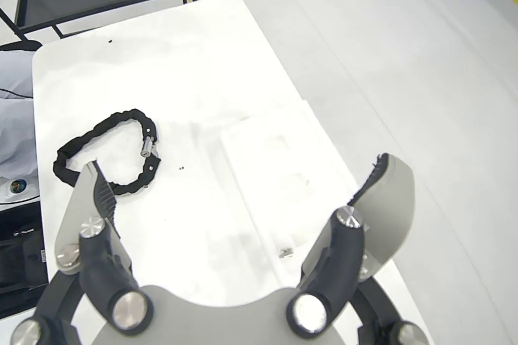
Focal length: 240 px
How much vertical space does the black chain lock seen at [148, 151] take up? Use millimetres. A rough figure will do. 38 mm
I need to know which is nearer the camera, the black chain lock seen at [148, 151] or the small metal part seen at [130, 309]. the small metal part
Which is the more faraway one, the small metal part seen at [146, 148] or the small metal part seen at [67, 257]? the small metal part seen at [146, 148]
